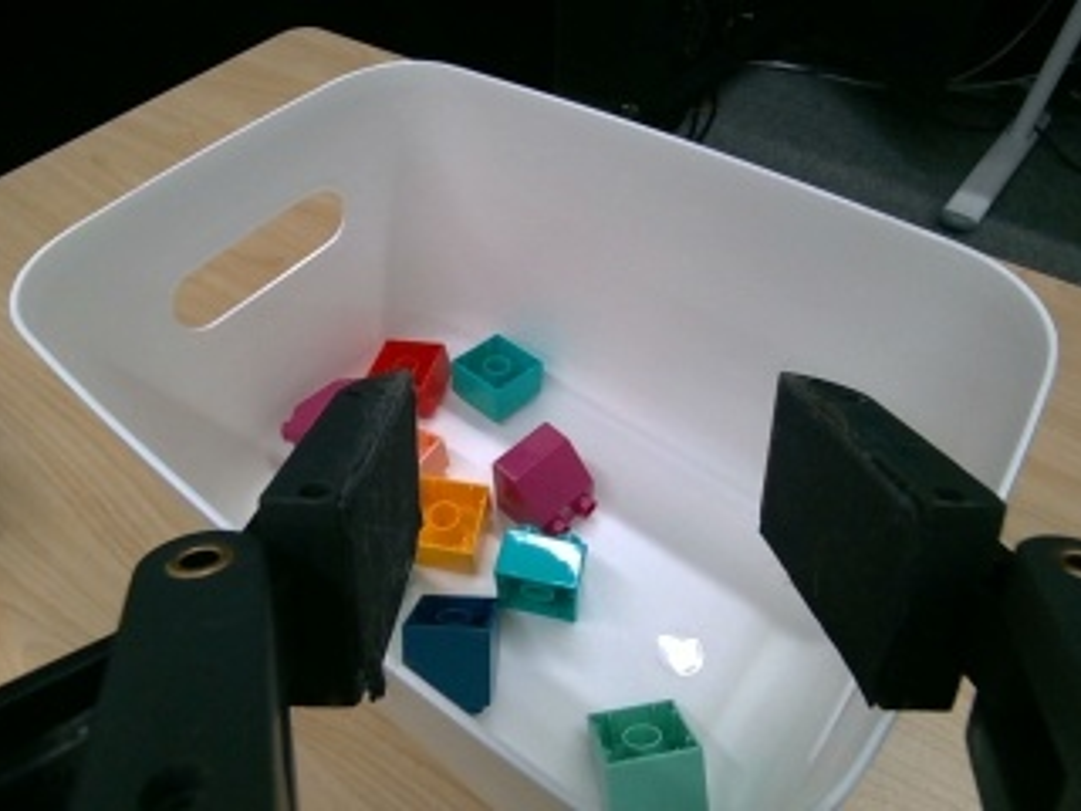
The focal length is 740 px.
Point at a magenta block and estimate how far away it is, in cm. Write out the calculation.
Position in the image: (545, 474)
Opposite edges: (512, 446), (571, 524)
Size in pixels = √((571 - 512)² + (524 - 446)²) = 98 px
Physical size ≈ 4.2 cm
Distance from the camera = focal length × physical size / size in pixels = 740 × 4.2 / 98 = 31.7 cm
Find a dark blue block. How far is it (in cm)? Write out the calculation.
Position in the image: (454, 647)
Opposite edges: (405, 650), (492, 657)
Size in pixels = √((492 - 405)² + (657 - 650)²) = 87 px
Physical size ≈ 3.1 cm
Distance from the camera = focal length × physical size / size in pixels = 740 × 3.1 / 87 = 26.4 cm
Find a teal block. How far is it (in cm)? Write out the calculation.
Position in the image: (498, 373)
Opposite edges: (470, 348), (525, 403)
Size in pixels = √((525 - 470)² + (403 - 348)²) = 78 px
Physical size ≈ 3.8 cm
Distance from the camera = focal length × physical size / size in pixels = 740 × 3.8 / 78 = 36.1 cm
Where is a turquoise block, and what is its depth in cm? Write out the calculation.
Position in the image: (542, 569)
Opposite edges: (498, 565), (578, 579)
Size in pixels = √((578 - 498)² + (579 - 565)²) = 81 px
Physical size ≈ 3.0 cm
Distance from the camera = focal length × physical size / size in pixels = 740 × 3.0 / 81 = 27.4 cm
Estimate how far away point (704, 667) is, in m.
0.28
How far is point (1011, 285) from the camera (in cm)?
19.4
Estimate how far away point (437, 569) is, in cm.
30.3
